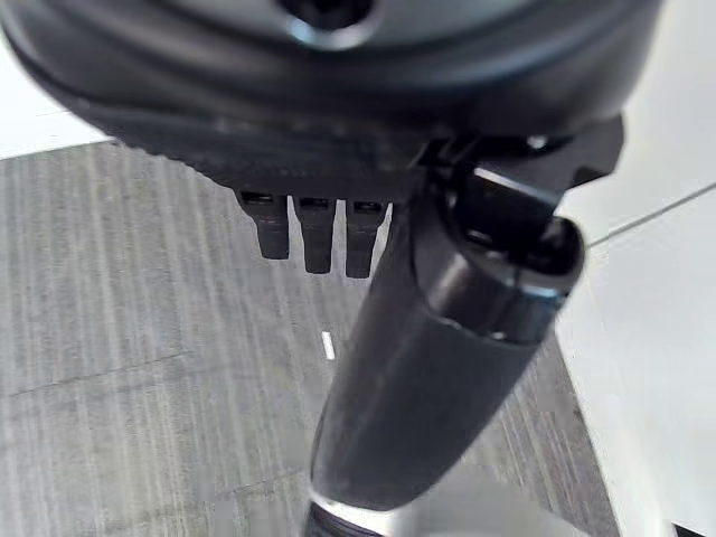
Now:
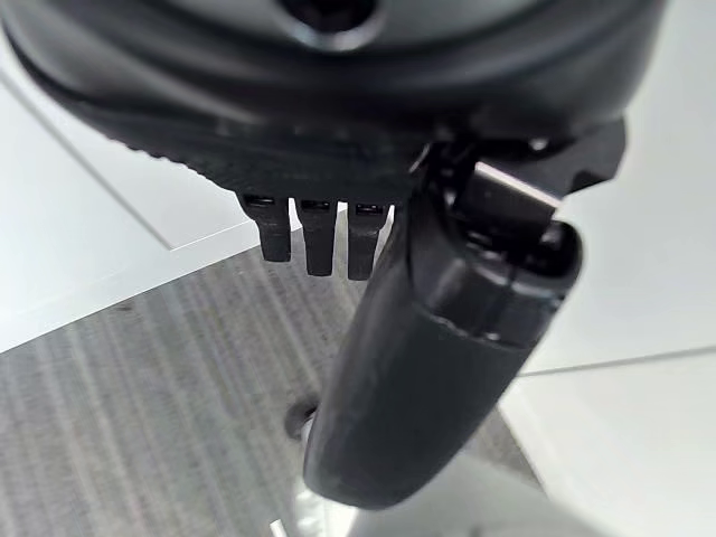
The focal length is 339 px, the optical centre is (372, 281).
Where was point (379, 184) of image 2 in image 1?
on the gripper
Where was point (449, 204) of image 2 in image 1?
on the gripper
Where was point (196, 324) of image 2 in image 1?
hidden
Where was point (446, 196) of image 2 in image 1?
on the gripper
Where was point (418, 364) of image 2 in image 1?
on the gripper
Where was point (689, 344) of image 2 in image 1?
out of view
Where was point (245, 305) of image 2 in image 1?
hidden
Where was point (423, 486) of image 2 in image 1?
on the gripper
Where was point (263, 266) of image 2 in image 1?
hidden
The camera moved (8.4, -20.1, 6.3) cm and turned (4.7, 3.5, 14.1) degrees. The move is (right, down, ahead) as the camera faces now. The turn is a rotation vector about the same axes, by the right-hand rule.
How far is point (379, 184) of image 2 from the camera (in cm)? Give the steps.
In image 1: it moves with the camera, so can't triangulate
Estimated depth ~ 7.0 cm
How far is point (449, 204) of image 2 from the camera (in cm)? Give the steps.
In image 1: it moves with the camera, so can't triangulate
Estimated depth ~ 5.4 cm
